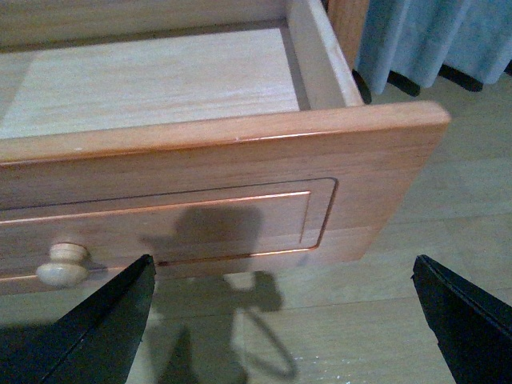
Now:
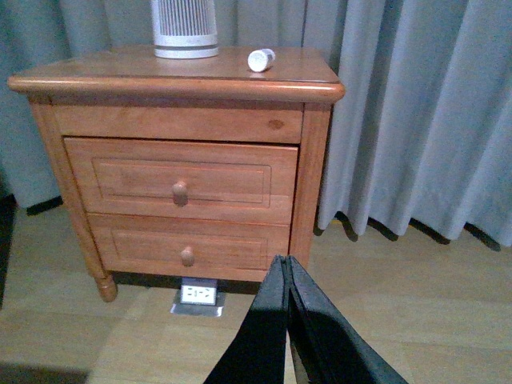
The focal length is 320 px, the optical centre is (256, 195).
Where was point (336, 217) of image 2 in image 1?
hidden
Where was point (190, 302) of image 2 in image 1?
hidden
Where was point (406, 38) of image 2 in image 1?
out of view
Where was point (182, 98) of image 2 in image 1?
out of view
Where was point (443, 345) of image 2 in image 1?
[491, 215]
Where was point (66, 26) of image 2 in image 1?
out of view
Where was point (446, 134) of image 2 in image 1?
out of view
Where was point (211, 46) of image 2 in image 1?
out of view
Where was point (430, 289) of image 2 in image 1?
[467, 150]
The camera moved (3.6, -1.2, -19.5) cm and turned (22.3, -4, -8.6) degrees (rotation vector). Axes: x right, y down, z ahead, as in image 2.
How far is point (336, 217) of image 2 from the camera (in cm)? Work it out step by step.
Same point in image 1: hidden, so can't triangulate
Depth by eye ≈ 102.8 cm
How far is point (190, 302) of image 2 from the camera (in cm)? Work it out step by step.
Same point in image 1: hidden, so can't triangulate
Depth by eye ≈ 72.9 cm
